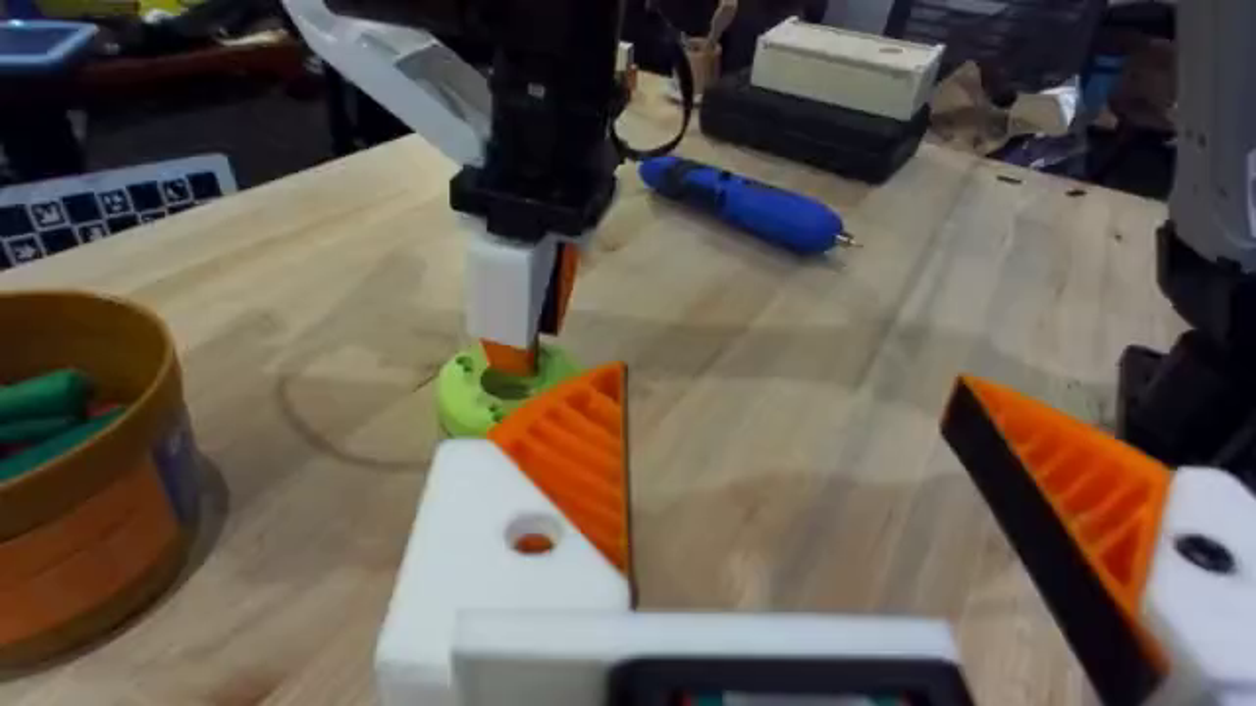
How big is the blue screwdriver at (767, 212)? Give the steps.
Actual span ≈ 21.4 cm
Edge pixels: (639, 166), (851, 243)
Apparent span = sqrt((851 - 639)^2 + (243 - 166)^2) = 226 px
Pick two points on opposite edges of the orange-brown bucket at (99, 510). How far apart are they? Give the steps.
Actual span ≈ 14.5 cm
Edge pixels: (99, 297), (99, 634)
Apparent span = 634 - 297 = 337 px
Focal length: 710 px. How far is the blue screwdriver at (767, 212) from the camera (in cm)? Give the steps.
Depth = focal length * actual span / apparent span = 710 * 21.4 / 226 = 67.2 cm
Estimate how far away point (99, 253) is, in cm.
53.4
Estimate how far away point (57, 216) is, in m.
1.285
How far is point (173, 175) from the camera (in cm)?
138.1
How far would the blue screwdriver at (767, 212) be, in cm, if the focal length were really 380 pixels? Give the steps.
Depth = focal length * actual span / apparent span = 380 * 21.4 / 226 = 36.0 cm
